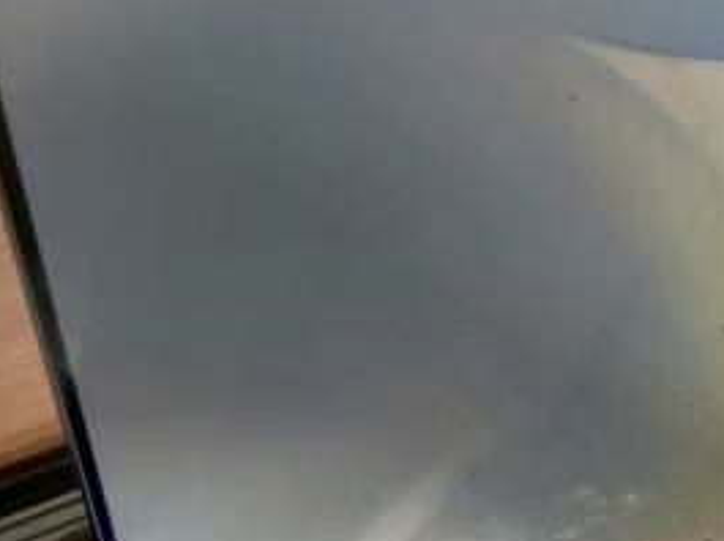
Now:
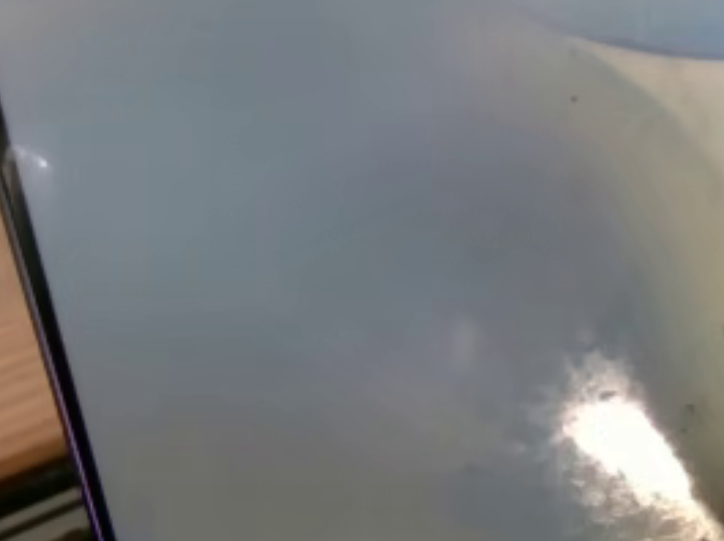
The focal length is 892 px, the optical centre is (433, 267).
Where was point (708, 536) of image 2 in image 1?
moved
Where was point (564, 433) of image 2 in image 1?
moved
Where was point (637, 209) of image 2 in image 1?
moved
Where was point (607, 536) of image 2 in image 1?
moved
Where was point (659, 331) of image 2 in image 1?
moved
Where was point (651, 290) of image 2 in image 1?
moved
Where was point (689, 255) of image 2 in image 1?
moved
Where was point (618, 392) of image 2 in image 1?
moved
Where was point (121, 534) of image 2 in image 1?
on the gripper
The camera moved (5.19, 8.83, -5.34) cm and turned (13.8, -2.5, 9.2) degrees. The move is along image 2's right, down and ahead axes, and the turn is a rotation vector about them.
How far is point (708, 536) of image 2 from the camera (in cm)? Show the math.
Match in image 1: it moved, so can't triangulate
Depth ≈ 8.4 cm
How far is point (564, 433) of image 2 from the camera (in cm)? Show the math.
Match in image 1: it moved, so can't triangulate
Depth ≈ 7.6 cm
